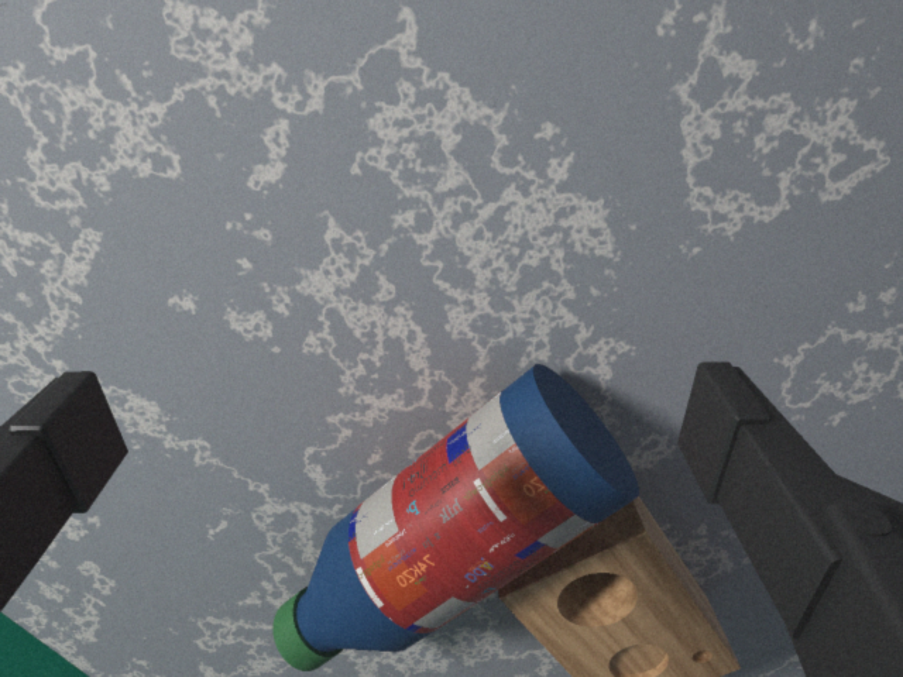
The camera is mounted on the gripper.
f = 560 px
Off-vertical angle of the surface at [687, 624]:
90 deg
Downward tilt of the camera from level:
63 deg
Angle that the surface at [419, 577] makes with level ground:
20 deg
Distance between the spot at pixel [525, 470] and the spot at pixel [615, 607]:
10.1 centimetres
